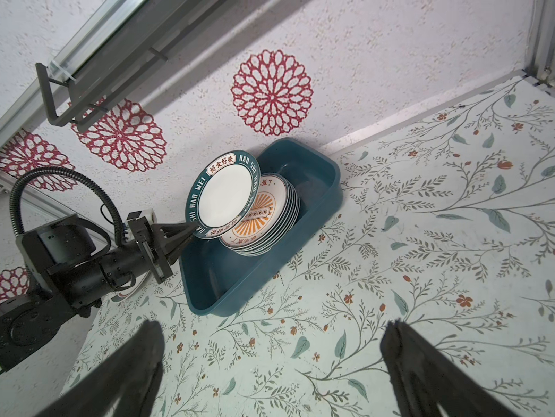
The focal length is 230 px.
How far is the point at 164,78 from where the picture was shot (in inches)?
18.24

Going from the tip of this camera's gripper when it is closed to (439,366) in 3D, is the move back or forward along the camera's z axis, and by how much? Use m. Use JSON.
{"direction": "back", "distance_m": 0.026}

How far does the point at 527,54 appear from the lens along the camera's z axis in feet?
1.359

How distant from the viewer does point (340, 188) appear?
40.2 cm

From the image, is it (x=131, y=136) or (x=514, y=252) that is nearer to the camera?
(x=514, y=252)

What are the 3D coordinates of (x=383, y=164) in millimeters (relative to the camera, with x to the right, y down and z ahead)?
(205, -79, 448)

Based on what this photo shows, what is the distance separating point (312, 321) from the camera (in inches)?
14.05

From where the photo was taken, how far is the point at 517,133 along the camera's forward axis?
0.349m

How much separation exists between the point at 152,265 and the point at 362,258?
34.2cm

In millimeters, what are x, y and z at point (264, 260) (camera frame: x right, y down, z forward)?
(-21, 78, 378)

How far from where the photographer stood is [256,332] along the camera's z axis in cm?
39.6

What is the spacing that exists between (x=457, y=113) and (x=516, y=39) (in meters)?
0.149

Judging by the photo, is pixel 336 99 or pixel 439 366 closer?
pixel 439 366

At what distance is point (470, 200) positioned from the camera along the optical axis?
33.3 cm

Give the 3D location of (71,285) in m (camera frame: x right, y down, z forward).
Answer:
(-0.291, 0.102, 0.332)

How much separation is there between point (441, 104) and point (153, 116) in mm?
617

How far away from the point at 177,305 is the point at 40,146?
0.506 metres

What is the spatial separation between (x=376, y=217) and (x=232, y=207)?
25.8cm

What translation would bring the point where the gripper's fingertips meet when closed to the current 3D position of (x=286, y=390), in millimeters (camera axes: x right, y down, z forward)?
(13, 185, 230)

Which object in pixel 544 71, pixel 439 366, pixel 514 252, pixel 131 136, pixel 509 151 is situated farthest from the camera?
pixel 131 136

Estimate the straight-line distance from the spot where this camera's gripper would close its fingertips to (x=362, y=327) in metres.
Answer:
0.270

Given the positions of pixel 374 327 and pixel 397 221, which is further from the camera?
pixel 397 221

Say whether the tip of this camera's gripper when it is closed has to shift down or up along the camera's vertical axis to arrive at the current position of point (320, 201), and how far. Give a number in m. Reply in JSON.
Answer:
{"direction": "up", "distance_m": 0.059}

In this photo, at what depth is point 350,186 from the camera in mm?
461

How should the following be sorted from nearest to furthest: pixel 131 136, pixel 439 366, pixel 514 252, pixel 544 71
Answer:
pixel 439 366 → pixel 514 252 → pixel 544 71 → pixel 131 136

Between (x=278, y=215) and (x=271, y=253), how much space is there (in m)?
0.087

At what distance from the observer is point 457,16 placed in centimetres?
38.4
